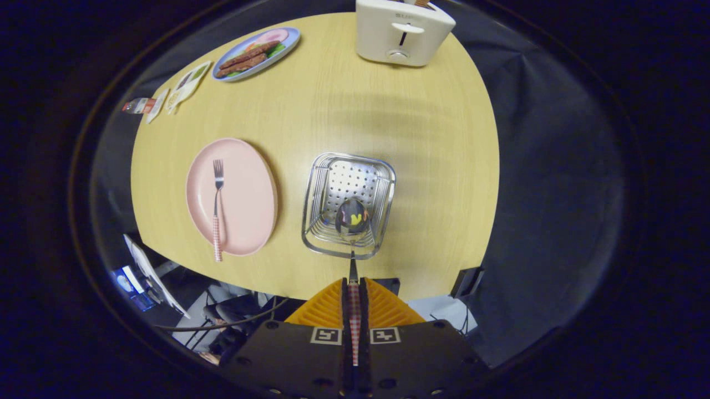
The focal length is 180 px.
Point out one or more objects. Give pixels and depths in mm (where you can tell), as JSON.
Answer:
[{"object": "pink plate", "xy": [249, 194], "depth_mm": 242}, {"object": "wooden table", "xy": [432, 165], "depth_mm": 247}, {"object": "wire cutlery holder", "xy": [317, 188]}, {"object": "spoon", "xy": [352, 218], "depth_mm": 194}, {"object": "white toaster", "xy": [402, 30]}, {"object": "fork", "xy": [219, 182], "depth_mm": 233}]

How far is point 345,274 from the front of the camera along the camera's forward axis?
0.277 metres

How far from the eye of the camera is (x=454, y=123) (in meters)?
0.232

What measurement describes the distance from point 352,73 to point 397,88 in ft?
0.259

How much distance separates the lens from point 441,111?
228mm

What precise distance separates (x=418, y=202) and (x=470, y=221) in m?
0.111

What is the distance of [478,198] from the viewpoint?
259mm

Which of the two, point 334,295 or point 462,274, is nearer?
point 334,295

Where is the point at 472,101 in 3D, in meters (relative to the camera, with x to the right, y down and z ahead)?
(0.203, -0.213, 0.219)

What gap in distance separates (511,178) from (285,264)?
613mm

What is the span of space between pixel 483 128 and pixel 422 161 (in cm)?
15.4

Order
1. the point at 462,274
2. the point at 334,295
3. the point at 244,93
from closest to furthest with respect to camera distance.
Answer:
the point at 334,295 → the point at 244,93 → the point at 462,274

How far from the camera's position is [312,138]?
0.770 feet

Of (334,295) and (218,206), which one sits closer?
(334,295)

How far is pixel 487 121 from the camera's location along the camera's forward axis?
0.747ft

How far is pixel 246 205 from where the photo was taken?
0.807ft

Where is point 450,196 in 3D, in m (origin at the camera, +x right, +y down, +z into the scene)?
(0.142, -0.013, 0.257)

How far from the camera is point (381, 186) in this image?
0.759ft
